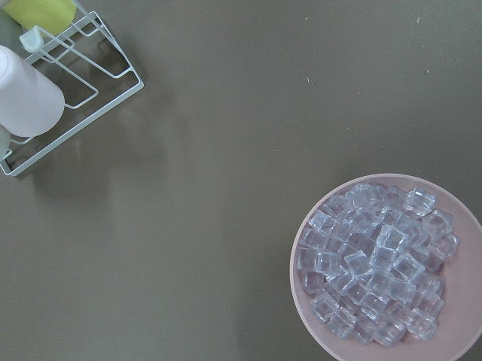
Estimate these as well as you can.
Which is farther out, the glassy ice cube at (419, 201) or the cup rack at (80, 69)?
the cup rack
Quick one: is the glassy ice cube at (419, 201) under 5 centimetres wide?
yes
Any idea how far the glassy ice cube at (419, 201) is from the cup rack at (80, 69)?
approx. 47.0 centimetres
